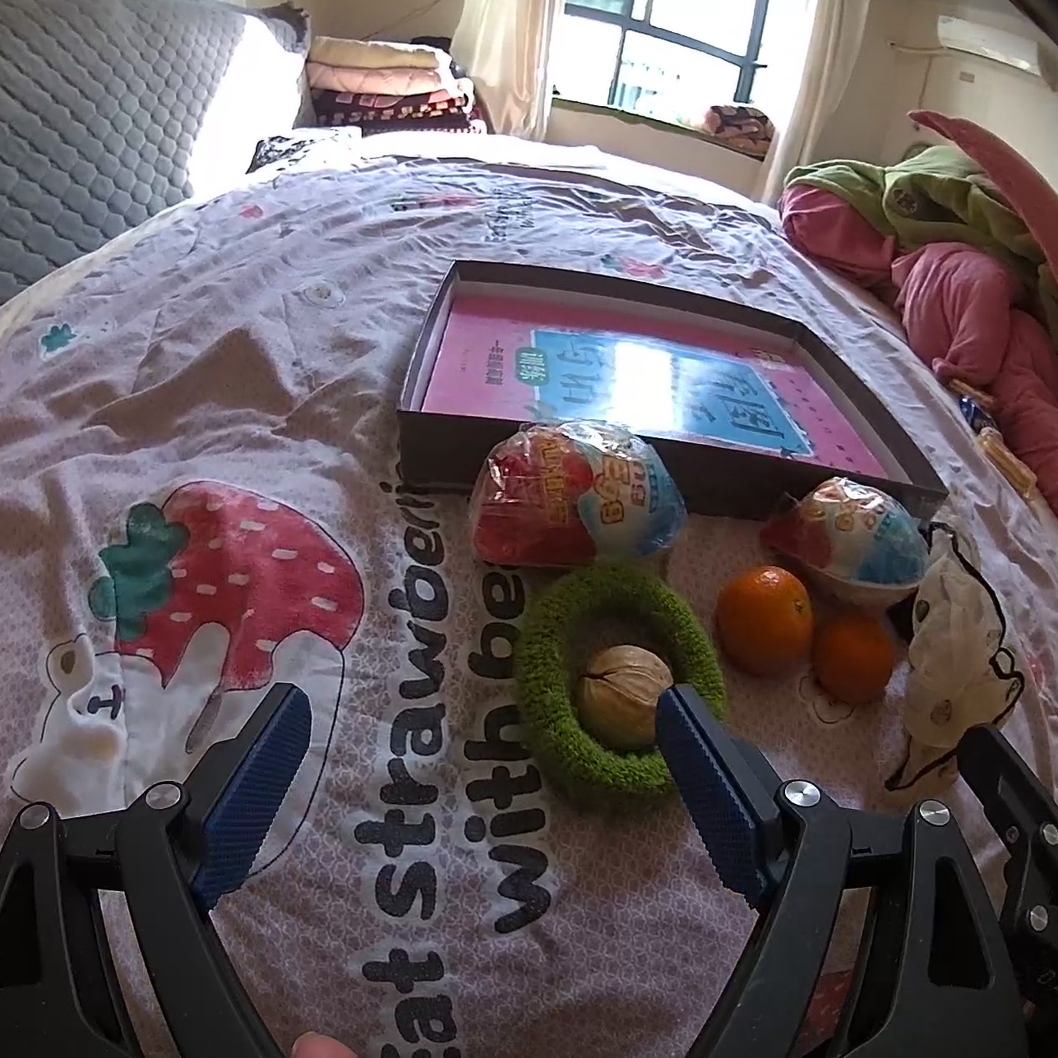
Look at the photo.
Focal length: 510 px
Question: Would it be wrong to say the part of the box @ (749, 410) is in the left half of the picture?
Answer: yes

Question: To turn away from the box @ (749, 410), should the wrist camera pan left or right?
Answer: left

